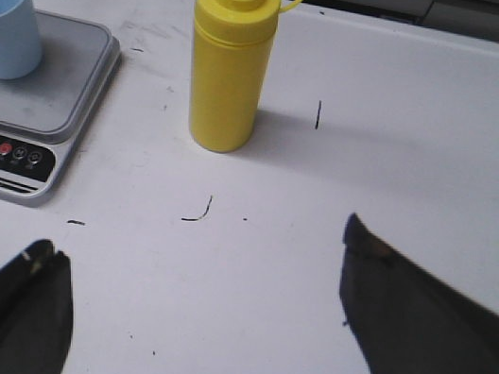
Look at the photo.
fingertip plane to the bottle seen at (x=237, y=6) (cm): 23
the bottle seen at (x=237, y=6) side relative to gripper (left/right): right
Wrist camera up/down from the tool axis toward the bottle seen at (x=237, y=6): up
